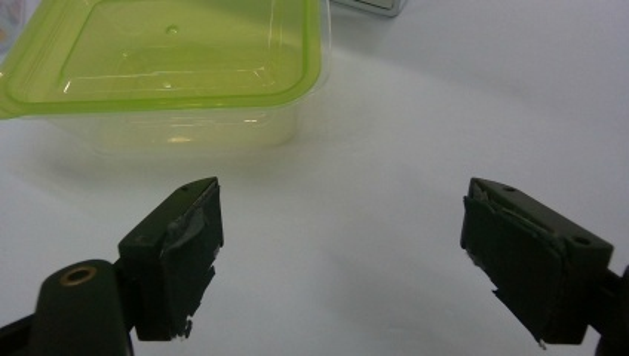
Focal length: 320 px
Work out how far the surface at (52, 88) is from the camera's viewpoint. The camera is 152 mm from the surface at (52, 88).
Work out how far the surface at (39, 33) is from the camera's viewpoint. The camera is 163 mm from the surface at (39, 33).
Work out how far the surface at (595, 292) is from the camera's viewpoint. The camera is 63 mm from the surface at (595, 292).
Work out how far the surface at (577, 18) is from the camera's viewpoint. The camera is 228 mm from the surface at (577, 18).
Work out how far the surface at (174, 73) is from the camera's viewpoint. The camera is 213 mm from the surface at (174, 73).
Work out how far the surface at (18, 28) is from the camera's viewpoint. The camera is 243 mm from the surface at (18, 28).
